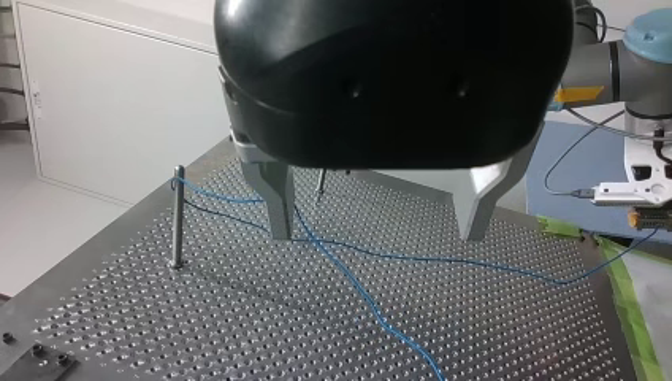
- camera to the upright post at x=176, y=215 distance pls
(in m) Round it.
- 0.6 metres
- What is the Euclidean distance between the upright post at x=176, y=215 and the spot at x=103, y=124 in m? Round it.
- 1.3 metres
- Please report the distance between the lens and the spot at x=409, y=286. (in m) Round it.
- 0.7 metres
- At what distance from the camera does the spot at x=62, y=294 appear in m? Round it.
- 0.6 metres
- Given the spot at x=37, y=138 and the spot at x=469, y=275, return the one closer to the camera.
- The spot at x=469, y=275
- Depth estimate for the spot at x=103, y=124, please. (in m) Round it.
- 1.7 metres
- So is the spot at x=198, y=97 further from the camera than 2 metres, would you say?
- No
